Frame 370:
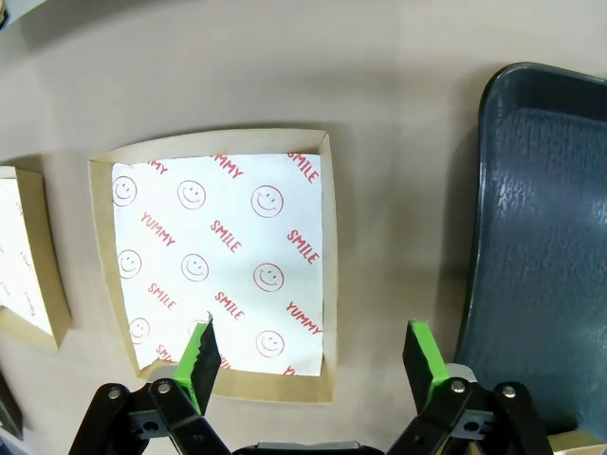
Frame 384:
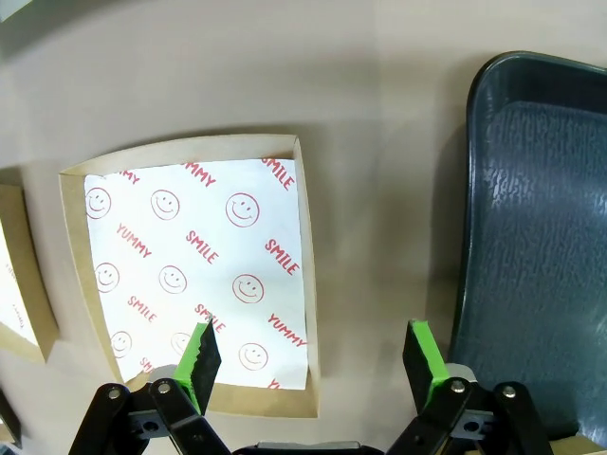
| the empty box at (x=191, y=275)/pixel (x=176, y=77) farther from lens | The empty box at (x=191, y=275) |
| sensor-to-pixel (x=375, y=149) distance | 6 inches |
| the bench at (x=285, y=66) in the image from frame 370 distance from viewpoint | 6 inches |
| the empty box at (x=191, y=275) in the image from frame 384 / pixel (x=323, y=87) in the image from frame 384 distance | 5 inches |
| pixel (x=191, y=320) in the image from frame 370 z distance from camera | 8 inches |
